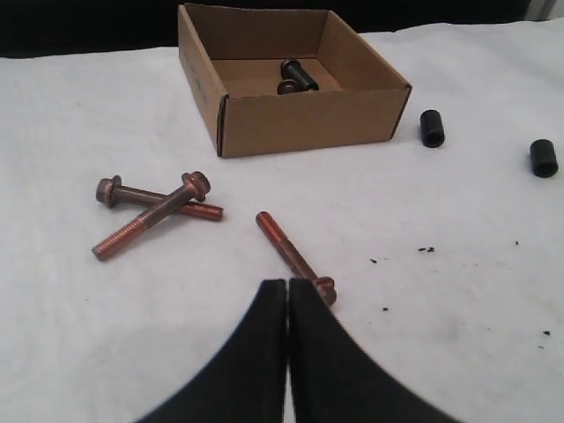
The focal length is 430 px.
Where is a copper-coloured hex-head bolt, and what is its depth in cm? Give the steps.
Position in the image: (195, 187)
Endpoints: (92, 248), (206, 179)
Span in the image = sqrt((206 - 92)^2 + (248 - 179)^2) = 133 px
True span ≈ 7.1 cm
Depth = focal length * true span / span in the image = 430 * 7.1 / 133 = 23.0 cm
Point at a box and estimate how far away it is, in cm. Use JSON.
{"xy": [233, 48], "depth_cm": 41.6}
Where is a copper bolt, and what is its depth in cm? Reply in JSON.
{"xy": [267, 224], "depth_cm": 26.0}
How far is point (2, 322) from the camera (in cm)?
20.0
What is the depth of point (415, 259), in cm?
26.6
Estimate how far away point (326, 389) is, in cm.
6.8
